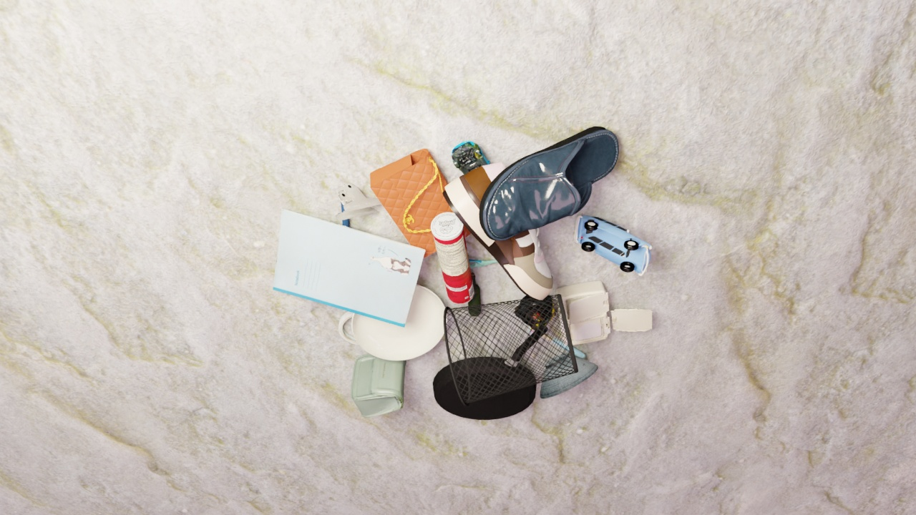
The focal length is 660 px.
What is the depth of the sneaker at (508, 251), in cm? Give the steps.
Opposite edges: (471, 170), (540, 300)
Actual size across the view ≈ 24.4 cm
Apparent size = sqrt((540 - 471)^2 + (300 - 170)^2) = 147 px
Depth = focal length * actual size / apparent size = 660 * 24.4 / 147 = 109.6 cm
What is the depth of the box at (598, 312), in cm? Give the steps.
Opposite edges: (569, 328), (651, 310)
Actual size across the view ≈ 16.6 cm
Apparent size = sqrt((651 - 569)^2 + (328 - 310)^2) = 84 px
Depth = focal length * actual size / apparent size = 660 * 16.6 / 84 = 130.4 cm
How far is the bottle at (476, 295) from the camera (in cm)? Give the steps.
Opposite edges: (474, 273), (474, 316)
Actual size across the view ≈ 8.2 cm
Apparent size = 316 - 273 = 43 px
Depth = focal length * actual size / apparent size = 660 * 8.2 / 43 = 125.9 cm
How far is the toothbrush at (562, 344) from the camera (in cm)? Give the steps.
Opposite edges: (544, 334), (586, 359)
Actual size across the view ≈ 10.1 cm
Apparent size = sqrt((586 - 544)^2 + (359 - 334)^2) = 49 px
Depth = focal length * actual size / apparent size = 660 * 10.1 / 49 = 136.0 cm
